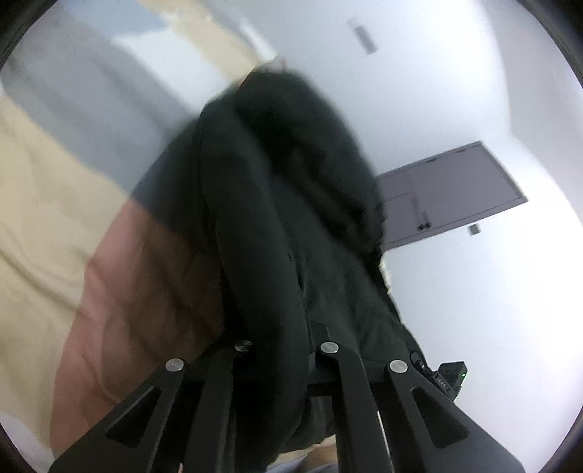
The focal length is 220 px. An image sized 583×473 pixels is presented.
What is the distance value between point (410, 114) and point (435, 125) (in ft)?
1.04

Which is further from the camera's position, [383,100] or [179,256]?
[383,100]

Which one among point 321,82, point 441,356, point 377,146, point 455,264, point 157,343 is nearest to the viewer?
point 157,343

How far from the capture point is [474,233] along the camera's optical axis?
51.85 inches

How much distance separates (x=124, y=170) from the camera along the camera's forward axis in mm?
156

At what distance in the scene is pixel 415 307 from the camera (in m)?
1.39

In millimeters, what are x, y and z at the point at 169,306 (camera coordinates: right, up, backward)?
(-96, -51, -161)

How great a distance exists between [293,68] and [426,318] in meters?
2.15

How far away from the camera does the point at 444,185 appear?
1.66 meters

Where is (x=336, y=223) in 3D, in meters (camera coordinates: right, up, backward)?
(0.081, 0.035, -0.363)

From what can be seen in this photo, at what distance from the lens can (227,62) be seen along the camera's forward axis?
14.20 inches

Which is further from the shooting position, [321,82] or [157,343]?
[321,82]

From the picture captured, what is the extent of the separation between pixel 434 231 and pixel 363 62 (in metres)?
1.50

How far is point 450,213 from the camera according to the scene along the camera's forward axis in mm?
1525

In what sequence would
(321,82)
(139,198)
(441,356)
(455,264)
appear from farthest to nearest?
(321,82) → (455,264) → (441,356) → (139,198)

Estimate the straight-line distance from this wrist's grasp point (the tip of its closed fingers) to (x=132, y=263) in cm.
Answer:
12.3

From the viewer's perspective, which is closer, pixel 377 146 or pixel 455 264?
pixel 455 264

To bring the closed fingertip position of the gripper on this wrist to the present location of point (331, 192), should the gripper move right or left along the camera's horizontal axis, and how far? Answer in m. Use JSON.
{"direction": "right", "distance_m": 0.069}

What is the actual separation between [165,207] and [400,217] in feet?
6.51

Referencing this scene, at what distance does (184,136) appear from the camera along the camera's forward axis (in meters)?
0.23

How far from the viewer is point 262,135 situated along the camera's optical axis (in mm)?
272

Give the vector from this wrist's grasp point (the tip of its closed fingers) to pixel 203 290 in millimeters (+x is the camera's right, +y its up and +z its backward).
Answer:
(-76, -8, -62)

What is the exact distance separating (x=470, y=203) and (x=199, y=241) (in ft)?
6.85

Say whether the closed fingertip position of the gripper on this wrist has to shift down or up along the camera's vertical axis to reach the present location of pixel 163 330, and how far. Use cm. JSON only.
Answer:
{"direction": "down", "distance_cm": 3.3}

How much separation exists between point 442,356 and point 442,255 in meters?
0.76

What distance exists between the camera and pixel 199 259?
0.658 feet

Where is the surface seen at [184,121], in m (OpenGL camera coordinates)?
(-0.129, 0.155, -0.231)
